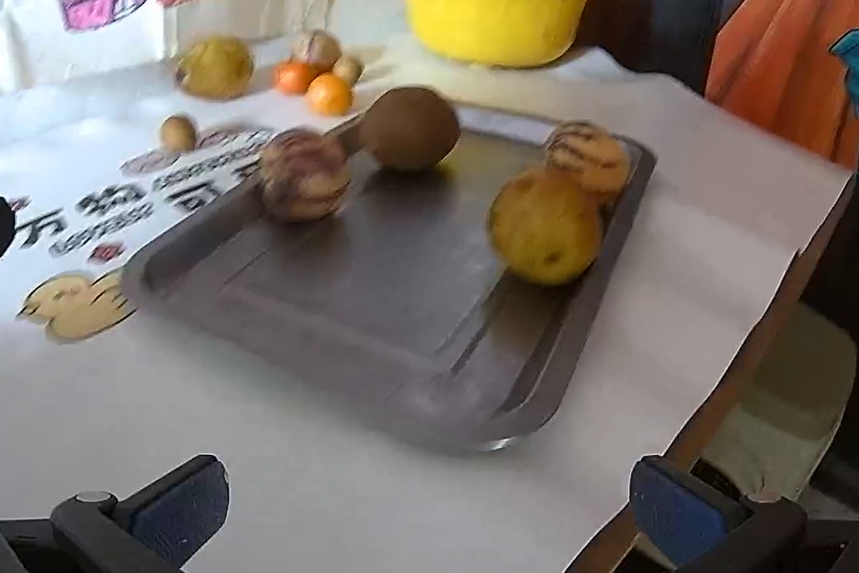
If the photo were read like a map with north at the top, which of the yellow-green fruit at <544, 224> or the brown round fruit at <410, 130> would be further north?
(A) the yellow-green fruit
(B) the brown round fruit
(B)
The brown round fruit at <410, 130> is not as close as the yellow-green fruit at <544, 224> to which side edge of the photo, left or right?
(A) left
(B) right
(B)
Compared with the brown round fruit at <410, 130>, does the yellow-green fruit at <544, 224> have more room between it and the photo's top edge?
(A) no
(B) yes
(B)
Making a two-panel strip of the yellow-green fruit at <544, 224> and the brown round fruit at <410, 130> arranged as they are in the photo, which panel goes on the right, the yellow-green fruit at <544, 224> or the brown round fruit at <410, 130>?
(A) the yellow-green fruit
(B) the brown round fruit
(A)
